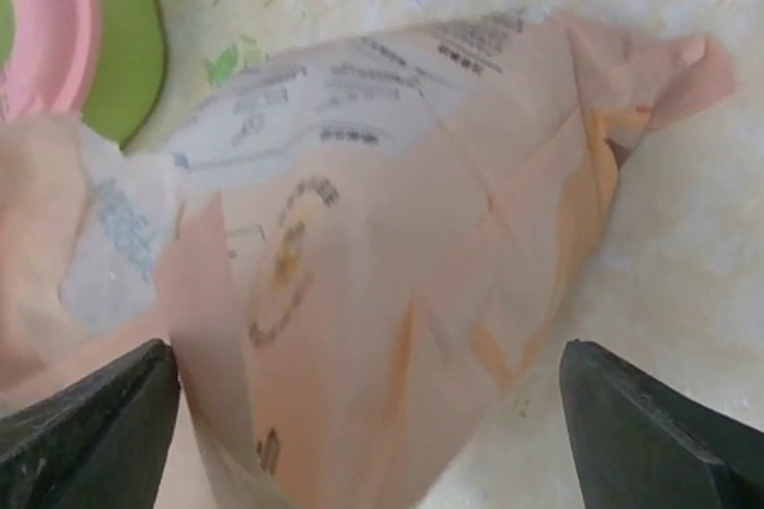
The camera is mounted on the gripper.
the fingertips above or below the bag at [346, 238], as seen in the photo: below
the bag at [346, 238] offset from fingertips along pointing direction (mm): 35
